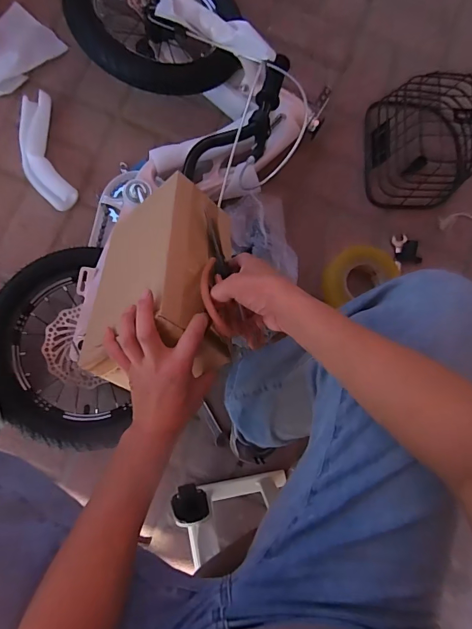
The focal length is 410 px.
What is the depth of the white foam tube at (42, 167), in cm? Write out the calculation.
Edges: (25, 96), (59, 211)
Real span ≈ 24.2 cm
Apparent span = √((59 - 25)² + (211 - 96)²) = 120 px
Distance = focal length × real span / apparent span = 410 × 24.2 / 120 = 82.7 cm
